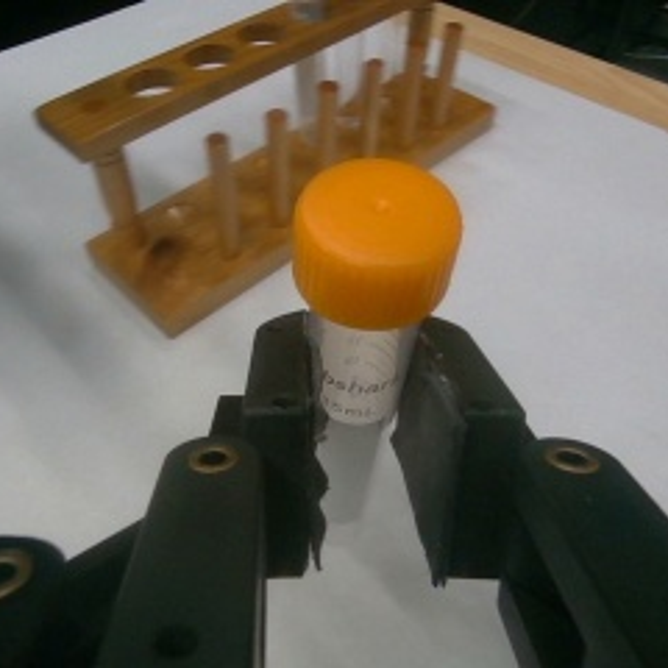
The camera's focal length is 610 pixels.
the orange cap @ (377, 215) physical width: 1.6 cm
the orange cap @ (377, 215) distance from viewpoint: 6.0 cm
